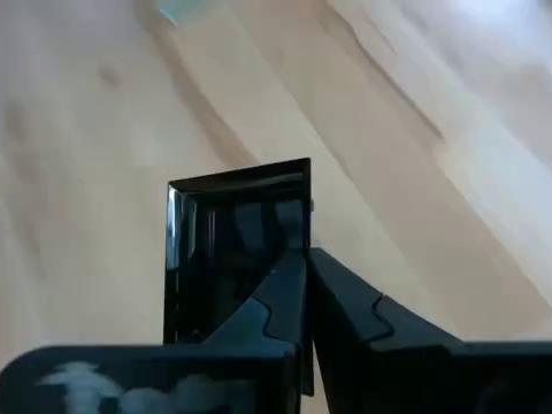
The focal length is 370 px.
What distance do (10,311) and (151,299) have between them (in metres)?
0.079

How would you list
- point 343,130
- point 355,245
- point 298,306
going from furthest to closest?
point 343,130
point 355,245
point 298,306

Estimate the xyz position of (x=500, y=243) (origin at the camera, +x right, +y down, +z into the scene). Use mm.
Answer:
(110, 18, 181)

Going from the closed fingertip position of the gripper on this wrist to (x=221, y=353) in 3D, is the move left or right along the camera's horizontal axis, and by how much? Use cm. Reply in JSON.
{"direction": "left", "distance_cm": 1.6}

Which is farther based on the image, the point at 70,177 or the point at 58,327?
the point at 70,177

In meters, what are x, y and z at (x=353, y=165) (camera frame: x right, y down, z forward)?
(0.042, -0.023, 0.203)

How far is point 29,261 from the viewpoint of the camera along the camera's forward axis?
207 millimetres

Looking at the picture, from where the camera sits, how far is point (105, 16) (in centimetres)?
26.2

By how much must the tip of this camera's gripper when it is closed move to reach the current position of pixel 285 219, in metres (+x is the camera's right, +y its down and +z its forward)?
(-0.008, -0.014, 0.016)

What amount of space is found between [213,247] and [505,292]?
0.138 metres

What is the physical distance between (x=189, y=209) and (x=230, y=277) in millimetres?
30

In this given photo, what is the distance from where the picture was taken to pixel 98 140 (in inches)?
9.00

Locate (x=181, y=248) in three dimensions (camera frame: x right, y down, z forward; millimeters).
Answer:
(-35, 15, 137)

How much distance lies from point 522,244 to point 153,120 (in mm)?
213

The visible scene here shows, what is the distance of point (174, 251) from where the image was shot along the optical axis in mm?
137

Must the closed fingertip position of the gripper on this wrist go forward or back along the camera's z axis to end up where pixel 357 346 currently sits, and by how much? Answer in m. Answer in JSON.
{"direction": "back", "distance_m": 0.047}

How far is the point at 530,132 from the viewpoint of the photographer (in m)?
0.197

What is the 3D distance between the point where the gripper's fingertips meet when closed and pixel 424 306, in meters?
0.094

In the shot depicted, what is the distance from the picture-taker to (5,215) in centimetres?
21.9

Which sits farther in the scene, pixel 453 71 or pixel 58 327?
pixel 453 71

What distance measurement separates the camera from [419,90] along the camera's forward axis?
0.701 feet

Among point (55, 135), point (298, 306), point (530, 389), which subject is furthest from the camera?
point (55, 135)

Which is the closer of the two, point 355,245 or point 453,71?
point 355,245

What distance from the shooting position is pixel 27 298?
0.658ft

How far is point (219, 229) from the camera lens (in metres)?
0.138

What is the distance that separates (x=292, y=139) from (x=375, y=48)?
0.258 ft
